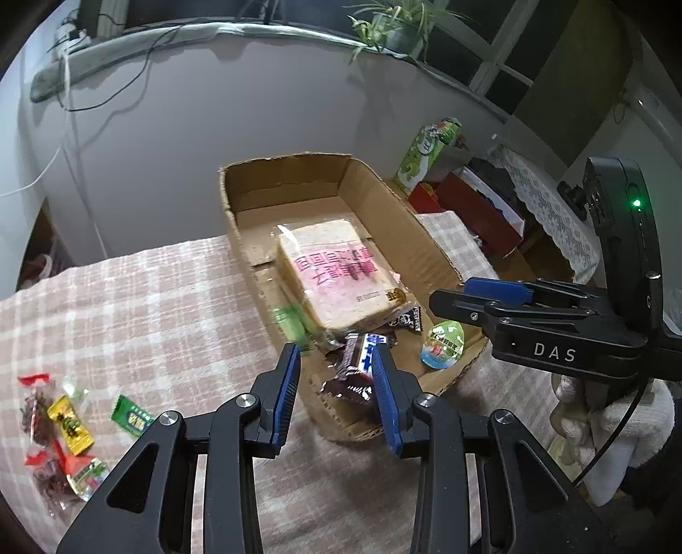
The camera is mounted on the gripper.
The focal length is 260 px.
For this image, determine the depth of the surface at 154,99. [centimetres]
33.6cm.
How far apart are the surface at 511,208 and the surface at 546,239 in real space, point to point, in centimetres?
67.5cm.
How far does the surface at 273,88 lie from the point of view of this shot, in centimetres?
45.1cm.
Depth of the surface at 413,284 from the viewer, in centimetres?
27.6cm.
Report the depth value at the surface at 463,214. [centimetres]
73.5cm.
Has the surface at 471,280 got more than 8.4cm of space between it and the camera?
Yes.
